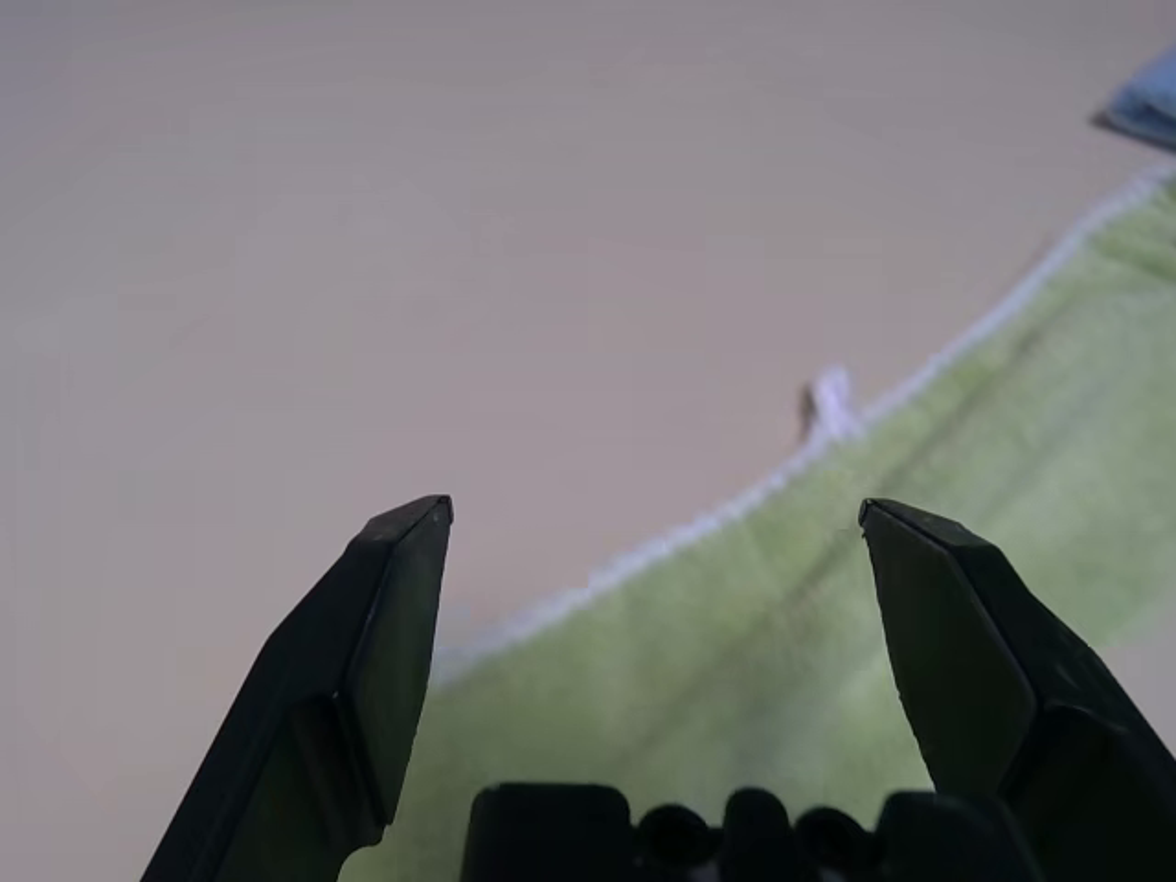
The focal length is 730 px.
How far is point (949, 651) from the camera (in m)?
0.093
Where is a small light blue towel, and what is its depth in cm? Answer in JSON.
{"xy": [1142, 111], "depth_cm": 40.1}
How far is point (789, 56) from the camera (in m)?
0.490
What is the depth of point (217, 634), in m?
0.231
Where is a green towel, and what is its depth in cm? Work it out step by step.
Pixel: (728, 669)
Edge pixels: (741, 507), (918, 755)
Size in the image = sqrt((918 - 741)^2 + (755 - 507)^2) = 305 px
True size: about 8.9 cm
Depth = focal length * true size / size in the image = 730 * 8.9 / 305 = 21.3 cm
